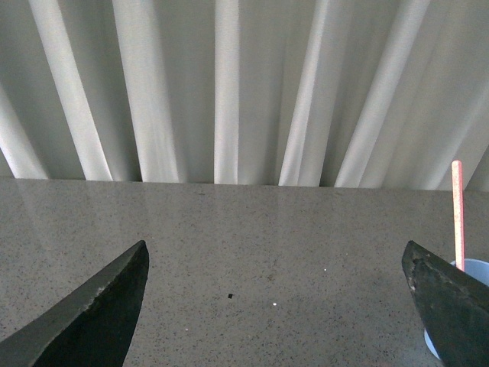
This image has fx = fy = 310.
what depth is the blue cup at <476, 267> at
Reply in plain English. It's about 12.7 inches away.
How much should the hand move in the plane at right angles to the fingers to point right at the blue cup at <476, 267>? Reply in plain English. The move is 9.4 inches to the right and 6.5 inches down.
